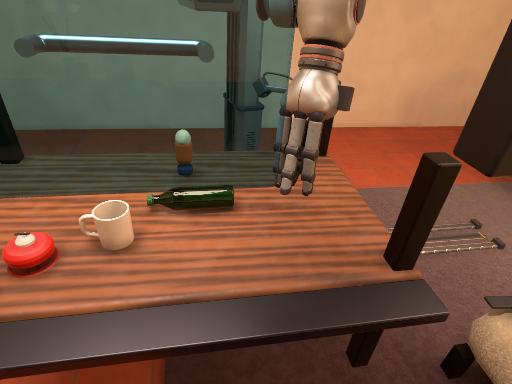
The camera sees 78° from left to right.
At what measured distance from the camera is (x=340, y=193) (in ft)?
3.38

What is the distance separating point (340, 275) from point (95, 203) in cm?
69.9

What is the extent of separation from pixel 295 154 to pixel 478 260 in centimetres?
206.2

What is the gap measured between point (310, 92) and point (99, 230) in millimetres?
576

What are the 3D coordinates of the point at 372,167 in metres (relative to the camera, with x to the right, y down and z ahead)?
(1.088, -0.229, 2.942)

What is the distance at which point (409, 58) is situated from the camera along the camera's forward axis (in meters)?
3.44

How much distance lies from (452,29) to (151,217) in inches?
152.49

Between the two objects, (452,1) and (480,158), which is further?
(452,1)

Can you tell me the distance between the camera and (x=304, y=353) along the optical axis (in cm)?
138.1

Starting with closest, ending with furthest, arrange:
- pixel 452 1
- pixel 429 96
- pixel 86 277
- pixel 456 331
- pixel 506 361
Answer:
pixel 86 277, pixel 506 361, pixel 456 331, pixel 452 1, pixel 429 96

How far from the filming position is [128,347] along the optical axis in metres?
0.52

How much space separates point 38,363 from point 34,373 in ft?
0.08

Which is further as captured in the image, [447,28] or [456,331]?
[447,28]

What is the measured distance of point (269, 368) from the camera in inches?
51.88

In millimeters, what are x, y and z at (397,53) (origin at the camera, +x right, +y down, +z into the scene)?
(1521, -1489, 3388)

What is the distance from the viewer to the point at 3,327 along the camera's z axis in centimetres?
53.6

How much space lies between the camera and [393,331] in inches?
58.96

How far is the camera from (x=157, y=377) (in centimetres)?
128.2

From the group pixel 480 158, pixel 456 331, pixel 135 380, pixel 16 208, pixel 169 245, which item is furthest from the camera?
pixel 456 331

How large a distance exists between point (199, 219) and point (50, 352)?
44.5cm

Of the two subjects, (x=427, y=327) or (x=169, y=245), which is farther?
(x=427, y=327)

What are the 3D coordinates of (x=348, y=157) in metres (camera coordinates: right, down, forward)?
(0.907, -0.338, 3.088)

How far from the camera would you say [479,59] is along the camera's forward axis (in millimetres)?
3586
